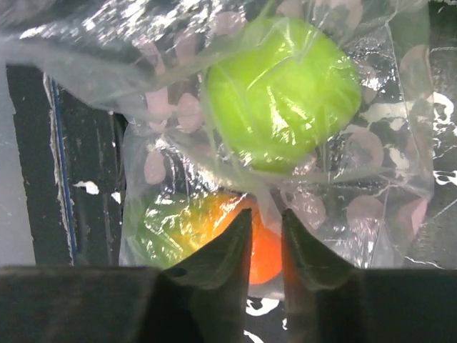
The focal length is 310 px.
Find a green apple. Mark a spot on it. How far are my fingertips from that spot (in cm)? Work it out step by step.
Where the fingertips would meet: pixel (265, 214), depth ~ 14.9 cm
Green apple: pixel (285, 88), depth ~ 15.0 cm
Forward = object depth - fingertip depth = 15.0 - 14.9 = 0.1 cm
Right of the fingertips ~ 0.9 cm
Down from the fingertips ~ -6.0 cm
Total distance = sqrt(forward**2 + right**2 + down**2) = sqrt(0.1**2 + 0.9**2 + (-6.0)**2) = 6.1 cm
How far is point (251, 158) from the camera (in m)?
0.162
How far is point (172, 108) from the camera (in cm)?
22.9
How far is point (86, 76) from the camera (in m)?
0.253
